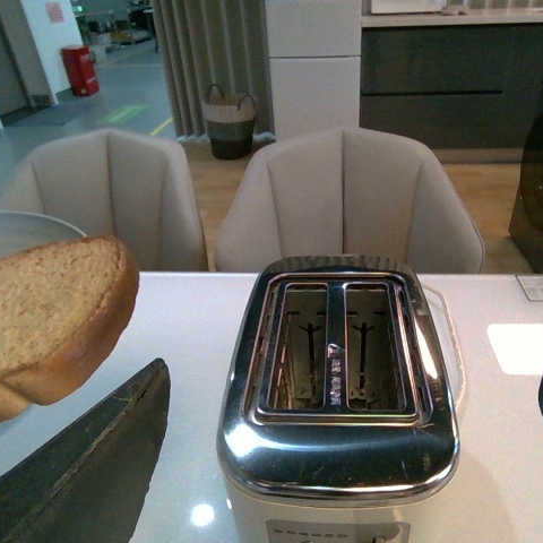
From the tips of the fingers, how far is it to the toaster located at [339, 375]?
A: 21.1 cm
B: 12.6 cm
A
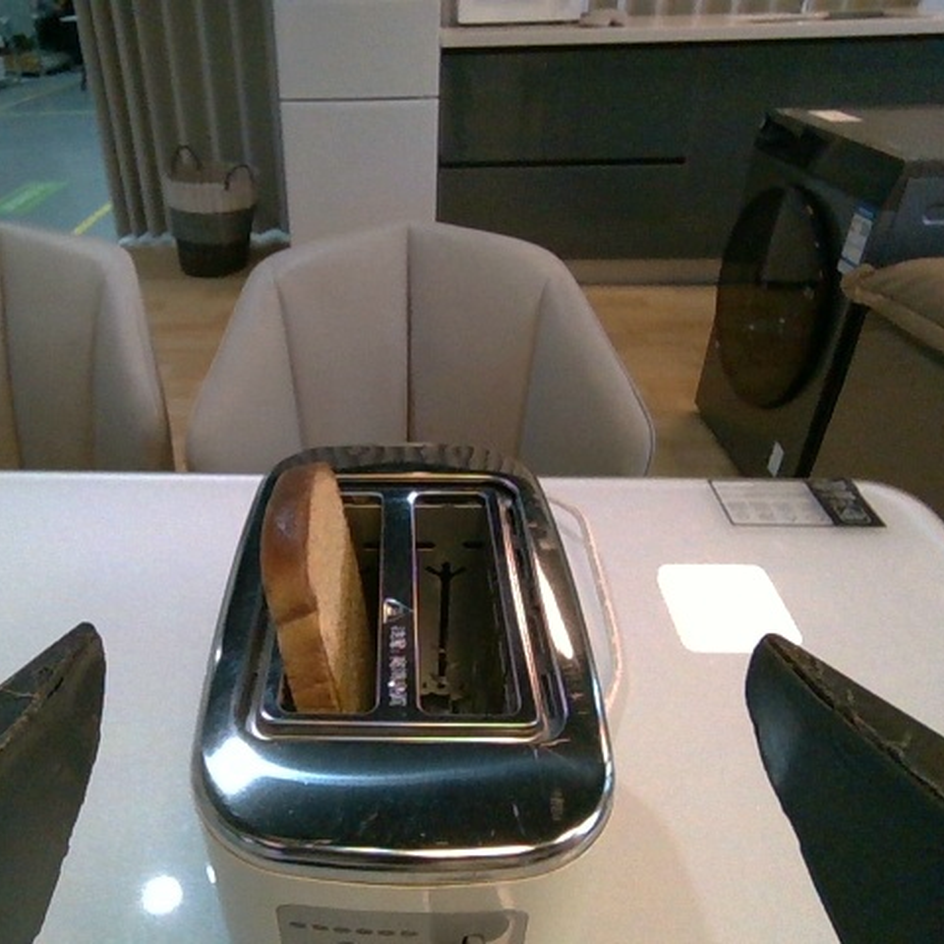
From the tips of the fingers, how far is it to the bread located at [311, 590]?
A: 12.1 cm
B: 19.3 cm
B
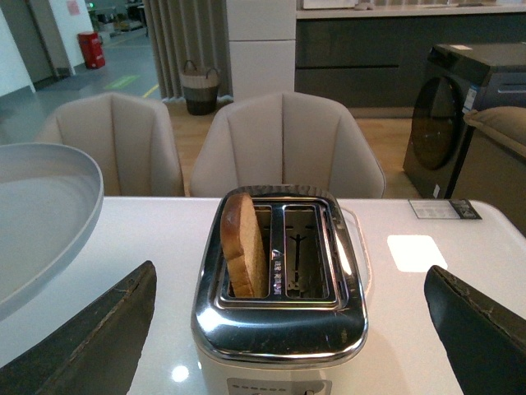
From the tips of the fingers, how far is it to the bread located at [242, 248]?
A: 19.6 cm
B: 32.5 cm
A
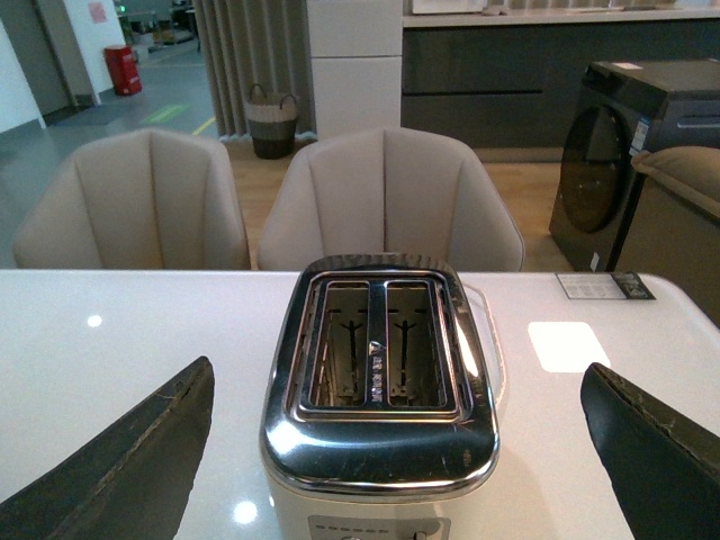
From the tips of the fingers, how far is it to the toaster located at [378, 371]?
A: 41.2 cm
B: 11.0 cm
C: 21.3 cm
C
